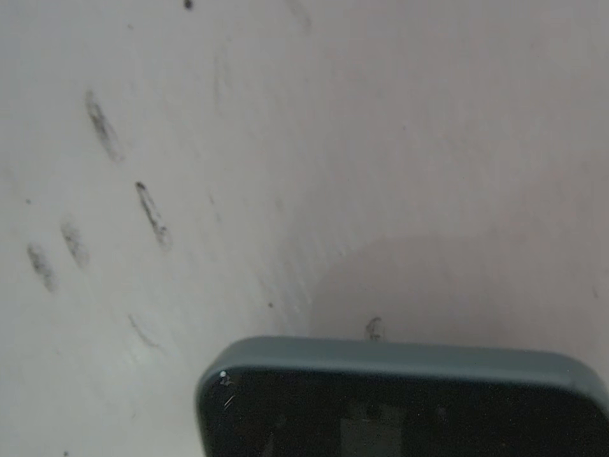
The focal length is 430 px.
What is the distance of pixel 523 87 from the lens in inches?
2.85

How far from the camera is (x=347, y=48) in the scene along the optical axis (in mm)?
81

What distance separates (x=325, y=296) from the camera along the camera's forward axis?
0.091 meters

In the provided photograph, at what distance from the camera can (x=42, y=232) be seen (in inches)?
4.20

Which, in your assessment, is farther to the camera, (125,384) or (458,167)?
(125,384)

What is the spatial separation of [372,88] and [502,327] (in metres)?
0.052

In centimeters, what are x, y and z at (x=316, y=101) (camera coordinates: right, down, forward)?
(0.3, -2.3, 8.4)

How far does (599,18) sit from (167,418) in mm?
120

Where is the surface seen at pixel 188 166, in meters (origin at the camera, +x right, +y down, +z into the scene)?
(-0.022, -0.011, 0.094)

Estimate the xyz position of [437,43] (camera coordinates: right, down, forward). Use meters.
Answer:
(0.025, -0.031, 0.076)

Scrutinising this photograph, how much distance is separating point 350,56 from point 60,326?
8.8 cm

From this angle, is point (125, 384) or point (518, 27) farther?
point (125, 384)

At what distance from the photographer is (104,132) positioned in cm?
9.8

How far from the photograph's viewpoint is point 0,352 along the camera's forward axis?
0.116 m

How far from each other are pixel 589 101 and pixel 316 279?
0.061 metres

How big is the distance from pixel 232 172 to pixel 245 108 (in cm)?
1.2

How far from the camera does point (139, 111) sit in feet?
0.312

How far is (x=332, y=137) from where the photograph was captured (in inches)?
3.33

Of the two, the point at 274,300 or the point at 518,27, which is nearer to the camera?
the point at 518,27

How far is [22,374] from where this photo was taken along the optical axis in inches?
4.56

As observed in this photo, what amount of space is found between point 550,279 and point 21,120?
0.113 metres
